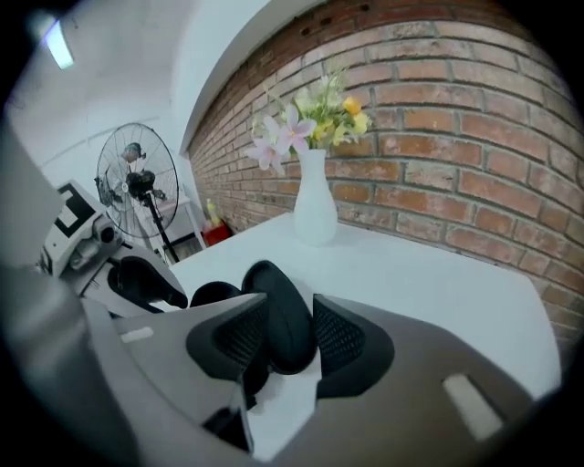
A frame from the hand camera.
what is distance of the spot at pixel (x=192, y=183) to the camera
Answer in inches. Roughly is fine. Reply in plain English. Looking through the camera, the spot at pixel (x=192, y=183) is about 76in away.
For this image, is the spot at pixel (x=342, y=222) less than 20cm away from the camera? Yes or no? No
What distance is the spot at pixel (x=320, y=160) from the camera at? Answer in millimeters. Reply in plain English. Relative to the camera, the spot at pixel (x=320, y=160) sits at a depth of 250mm.
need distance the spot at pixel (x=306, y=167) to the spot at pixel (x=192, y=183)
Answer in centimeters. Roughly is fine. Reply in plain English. As the crow flies, the spot at pixel (x=306, y=167) to the spot at pixel (x=192, y=183) is 245cm.
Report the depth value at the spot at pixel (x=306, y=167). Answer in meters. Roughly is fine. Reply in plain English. From the viewpoint of this photo, the spot at pixel (x=306, y=167) is 0.26m away.
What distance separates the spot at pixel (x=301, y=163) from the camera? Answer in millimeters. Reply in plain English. The distance from the camera to the spot at pixel (x=301, y=163) is 265mm.
